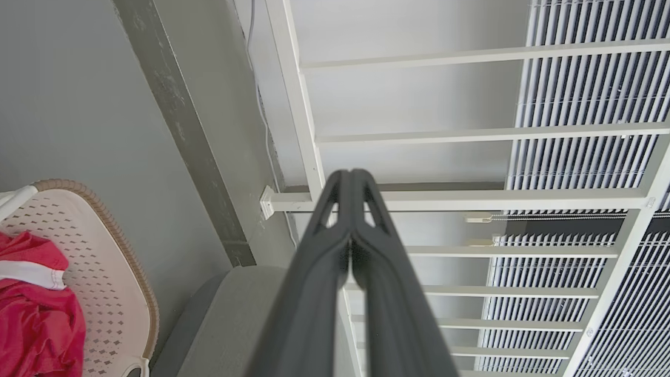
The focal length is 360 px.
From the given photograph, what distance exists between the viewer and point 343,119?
43.74 inches

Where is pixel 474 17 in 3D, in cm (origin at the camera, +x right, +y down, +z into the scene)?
(35.3, -43.4, 87.6)

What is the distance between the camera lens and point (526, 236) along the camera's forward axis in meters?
1.070

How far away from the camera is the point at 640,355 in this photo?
1361 millimetres

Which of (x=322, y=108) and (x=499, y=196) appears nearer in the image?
(x=499, y=196)

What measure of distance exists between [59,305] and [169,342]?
0.280 meters

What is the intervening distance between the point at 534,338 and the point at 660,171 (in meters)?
0.738

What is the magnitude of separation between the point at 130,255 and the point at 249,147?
0.524 metres

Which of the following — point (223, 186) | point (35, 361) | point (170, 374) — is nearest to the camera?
point (35, 361)

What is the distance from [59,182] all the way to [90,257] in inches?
5.43

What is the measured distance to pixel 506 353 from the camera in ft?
4.322

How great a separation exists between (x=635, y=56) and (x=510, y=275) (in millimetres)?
700

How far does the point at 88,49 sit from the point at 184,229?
401 millimetres

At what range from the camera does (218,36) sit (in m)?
0.791

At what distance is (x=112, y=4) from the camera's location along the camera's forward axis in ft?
1.907

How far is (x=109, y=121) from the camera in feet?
1.938

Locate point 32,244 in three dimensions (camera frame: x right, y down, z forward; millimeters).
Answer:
(-356, 67, 419)

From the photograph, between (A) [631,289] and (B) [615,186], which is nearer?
(B) [615,186]

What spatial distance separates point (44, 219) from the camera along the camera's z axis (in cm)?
40.2

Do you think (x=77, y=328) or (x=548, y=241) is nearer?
(x=77, y=328)

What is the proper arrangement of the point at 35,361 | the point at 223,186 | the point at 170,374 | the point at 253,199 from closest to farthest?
the point at 35,361 → the point at 170,374 → the point at 223,186 → the point at 253,199

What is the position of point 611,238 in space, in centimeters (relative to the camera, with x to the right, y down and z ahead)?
(79.6, 14.6, 102.3)

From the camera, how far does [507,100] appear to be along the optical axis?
99.9 cm
